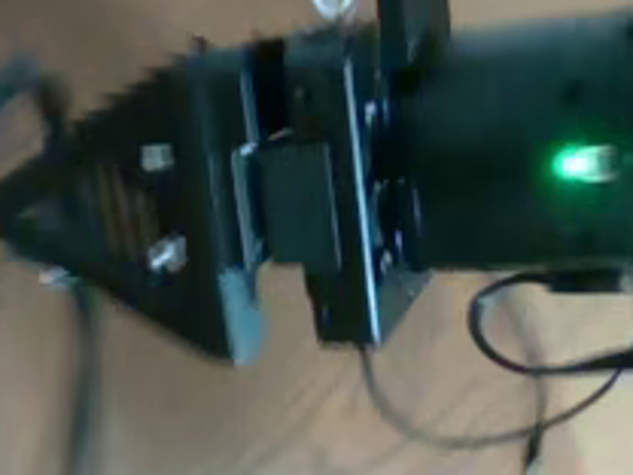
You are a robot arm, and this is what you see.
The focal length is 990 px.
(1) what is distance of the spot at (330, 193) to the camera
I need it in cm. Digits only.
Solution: 21.4
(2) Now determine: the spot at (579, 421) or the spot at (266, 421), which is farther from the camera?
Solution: spot at (579, 421)
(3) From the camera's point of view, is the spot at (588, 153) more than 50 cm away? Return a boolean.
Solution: False
